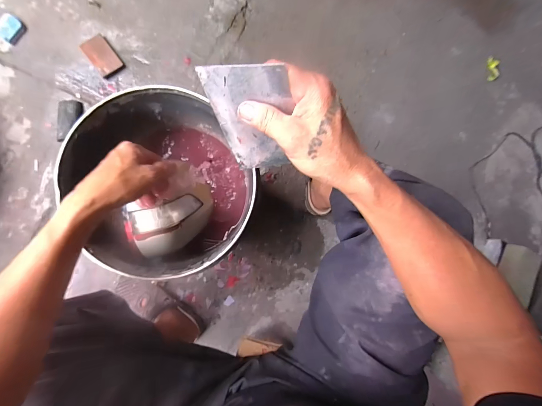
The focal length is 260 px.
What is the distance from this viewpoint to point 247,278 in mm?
757

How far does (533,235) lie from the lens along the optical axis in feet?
2.867

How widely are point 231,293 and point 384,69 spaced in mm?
891

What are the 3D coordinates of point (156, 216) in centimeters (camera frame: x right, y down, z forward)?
(-19.0, 2.2, 43.0)

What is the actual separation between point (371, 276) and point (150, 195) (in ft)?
1.098

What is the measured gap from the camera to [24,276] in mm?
246

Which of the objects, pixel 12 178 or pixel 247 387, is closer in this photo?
pixel 247 387

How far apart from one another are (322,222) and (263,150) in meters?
0.538

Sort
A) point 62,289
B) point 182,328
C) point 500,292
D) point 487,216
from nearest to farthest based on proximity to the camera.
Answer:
point 500,292, point 62,289, point 182,328, point 487,216

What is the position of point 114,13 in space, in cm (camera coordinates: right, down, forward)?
(-46.8, -56.8, 77.1)

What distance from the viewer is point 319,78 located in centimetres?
21.4

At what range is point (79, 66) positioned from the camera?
0.757 metres

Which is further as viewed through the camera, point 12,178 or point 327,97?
point 12,178

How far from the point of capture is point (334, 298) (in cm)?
38.6

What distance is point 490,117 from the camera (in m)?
0.942

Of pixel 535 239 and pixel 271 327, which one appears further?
pixel 535 239

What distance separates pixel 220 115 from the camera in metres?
0.272

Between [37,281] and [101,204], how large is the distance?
9.3 centimetres

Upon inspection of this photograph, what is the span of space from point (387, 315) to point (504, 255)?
0.884 ft

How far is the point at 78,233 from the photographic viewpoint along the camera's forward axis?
28.4 cm

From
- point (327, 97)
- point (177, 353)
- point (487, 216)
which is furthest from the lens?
point (487, 216)

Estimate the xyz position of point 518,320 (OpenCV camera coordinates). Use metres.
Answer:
(0.242, 0.115, 0.252)

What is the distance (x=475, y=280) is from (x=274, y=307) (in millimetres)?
597
